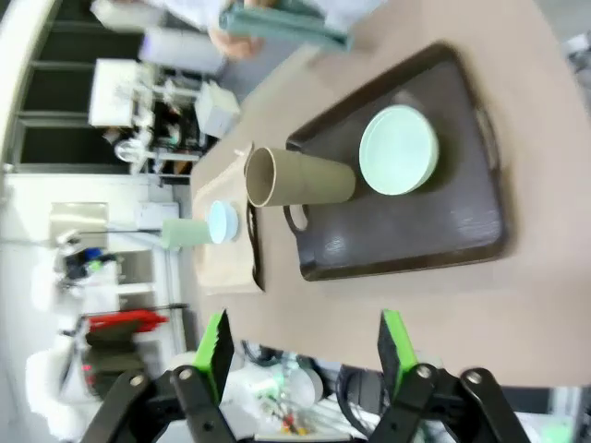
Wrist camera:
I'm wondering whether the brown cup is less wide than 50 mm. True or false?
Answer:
false
